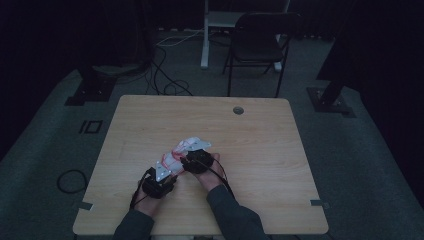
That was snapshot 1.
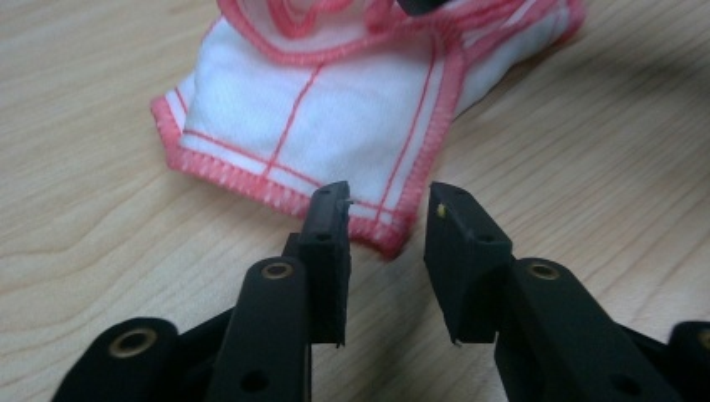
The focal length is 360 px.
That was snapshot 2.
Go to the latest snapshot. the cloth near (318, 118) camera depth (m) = 0.11
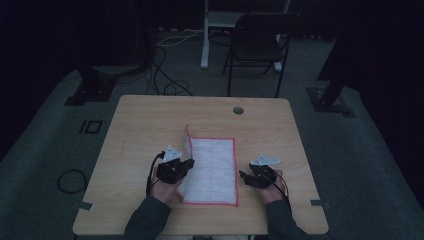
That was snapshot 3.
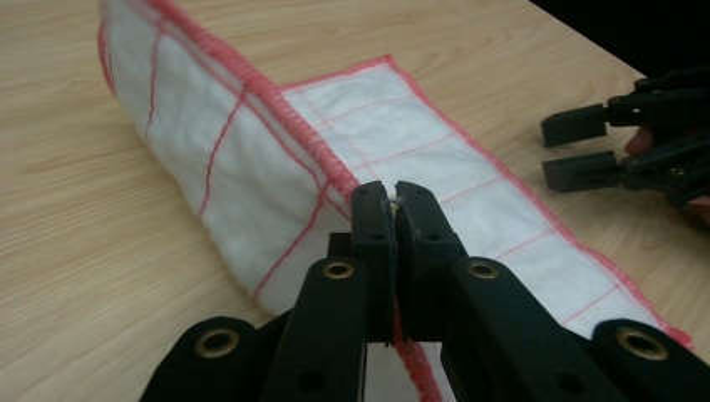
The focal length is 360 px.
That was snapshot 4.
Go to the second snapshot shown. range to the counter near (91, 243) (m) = 0.12
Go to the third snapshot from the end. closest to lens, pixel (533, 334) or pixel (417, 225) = pixel (533, 334)
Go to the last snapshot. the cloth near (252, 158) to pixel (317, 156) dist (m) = 0.04
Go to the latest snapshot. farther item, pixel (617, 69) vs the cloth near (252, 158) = pixel (617, 69)
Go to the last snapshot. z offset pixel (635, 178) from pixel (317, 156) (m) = 0.09
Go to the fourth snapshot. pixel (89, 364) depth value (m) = 0.14
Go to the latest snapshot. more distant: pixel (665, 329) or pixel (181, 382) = pixel (665, 329)
